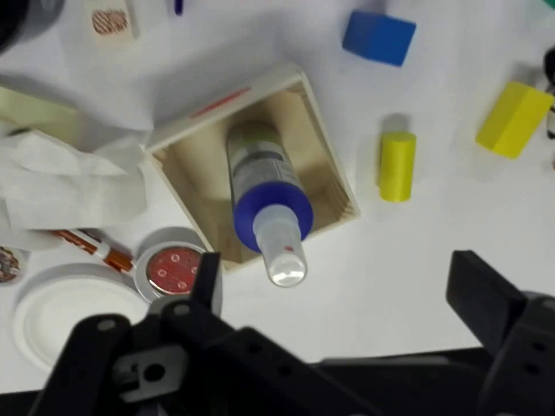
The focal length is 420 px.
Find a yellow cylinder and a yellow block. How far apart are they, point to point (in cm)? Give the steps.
Yellow cylinder: pixel (399, 140), depth ~ 37.7 cm
Yellow block: pixel (524, 103), depth ~ 36.8 cm
Offset across the image ~ 11.0 cm
Depth offset = 37.7 - 36.8 = 0.9 cm
Distance = sqrt(offset across the image**2 + depth offset**2) = sqrt(11.0**2 + 0.9**2) = 11.0 cm
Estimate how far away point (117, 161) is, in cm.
35.4
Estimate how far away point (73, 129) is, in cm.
36.1
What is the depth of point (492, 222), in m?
0.461
